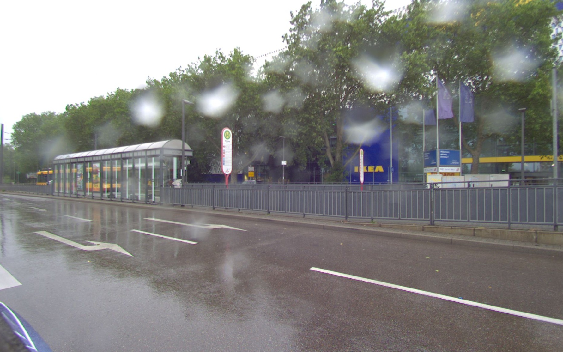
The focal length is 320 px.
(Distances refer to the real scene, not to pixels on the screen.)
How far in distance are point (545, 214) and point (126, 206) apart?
1575cm

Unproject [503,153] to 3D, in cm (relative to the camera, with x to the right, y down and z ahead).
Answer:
(3253, -319, 4732)

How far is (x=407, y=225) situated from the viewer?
24.5 feet

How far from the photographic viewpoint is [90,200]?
19922 millimetres

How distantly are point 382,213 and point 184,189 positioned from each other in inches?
332

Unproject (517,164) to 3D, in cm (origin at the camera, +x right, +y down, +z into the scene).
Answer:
(3444, -162, 4706)

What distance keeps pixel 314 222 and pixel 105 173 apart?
15192 mm

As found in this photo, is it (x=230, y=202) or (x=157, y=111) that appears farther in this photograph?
(x=157, y=111)

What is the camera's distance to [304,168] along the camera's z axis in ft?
163

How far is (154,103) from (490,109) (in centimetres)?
3619

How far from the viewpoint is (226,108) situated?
39427 millimetres

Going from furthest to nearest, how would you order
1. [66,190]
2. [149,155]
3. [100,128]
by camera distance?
[100,128]
[66,190]
[149,155]

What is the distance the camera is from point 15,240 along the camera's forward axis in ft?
24.5

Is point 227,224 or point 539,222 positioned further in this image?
point 227,224

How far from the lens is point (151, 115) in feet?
140

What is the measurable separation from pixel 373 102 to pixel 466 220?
74.0 feet

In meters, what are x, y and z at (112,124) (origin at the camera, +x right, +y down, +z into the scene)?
(-29.32, -8.79, 53.73)

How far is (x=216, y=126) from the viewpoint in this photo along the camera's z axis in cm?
4159

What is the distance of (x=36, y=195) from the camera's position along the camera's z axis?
2783 centimetres

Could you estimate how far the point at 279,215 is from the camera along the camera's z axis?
33.0ft

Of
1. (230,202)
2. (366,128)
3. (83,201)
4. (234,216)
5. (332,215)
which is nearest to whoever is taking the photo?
(332,215)

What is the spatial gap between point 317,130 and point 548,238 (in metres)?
25.7

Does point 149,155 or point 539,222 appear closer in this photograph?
point 539,222
